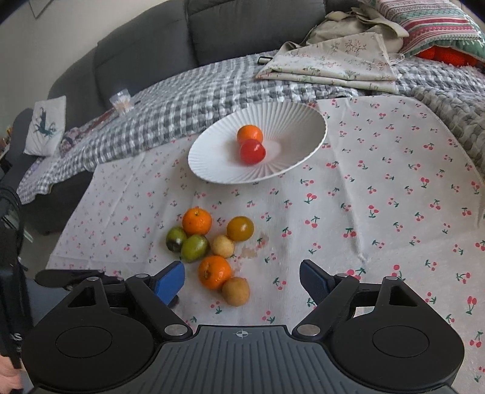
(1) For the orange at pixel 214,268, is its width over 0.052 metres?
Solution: no
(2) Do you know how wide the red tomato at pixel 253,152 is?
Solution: About 3.7 centimetres across.
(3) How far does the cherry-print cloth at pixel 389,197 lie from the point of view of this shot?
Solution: Looks like 22.5 centimetres.
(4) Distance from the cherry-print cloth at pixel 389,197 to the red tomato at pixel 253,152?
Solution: Roughly 19.3 centimetres in a straight line.
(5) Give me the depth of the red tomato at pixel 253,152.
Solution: Maybe 31.6 centimetres.
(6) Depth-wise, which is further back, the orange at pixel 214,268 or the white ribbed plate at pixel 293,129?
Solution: the white ribbed plate
